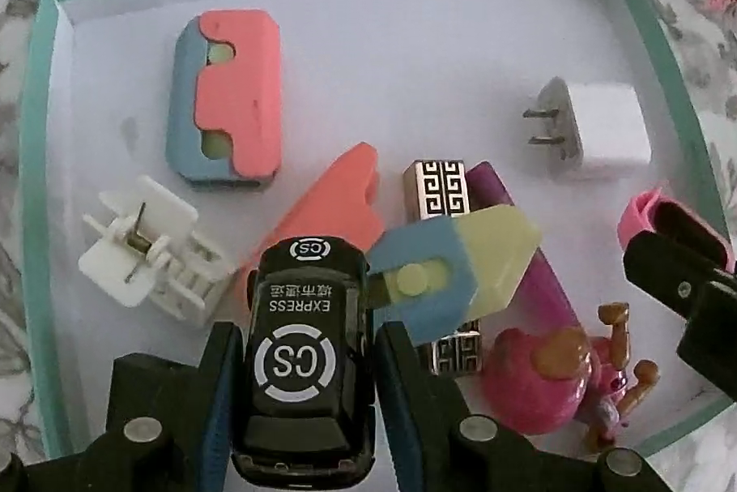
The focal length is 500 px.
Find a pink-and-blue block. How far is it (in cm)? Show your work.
Pixel: (225, 99)
Edges: (170, 98), (282, 98)
Apparent size = 282 − 170 = 112 px
Physical size ≈ 4.2 cm
Depth = focal length × physical size ÷ apparent size = 500 × 4.2 ÷ 112 = 18.8 cm
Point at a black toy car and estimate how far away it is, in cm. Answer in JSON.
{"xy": [308, 366], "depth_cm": 10.1}
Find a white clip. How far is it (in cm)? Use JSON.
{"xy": [152, 253], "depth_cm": 13.9}
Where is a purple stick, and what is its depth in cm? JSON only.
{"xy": [545, 293], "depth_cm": 17.3}
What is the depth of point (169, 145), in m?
0.178
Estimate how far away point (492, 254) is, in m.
0.155
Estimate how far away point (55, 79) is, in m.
0.187
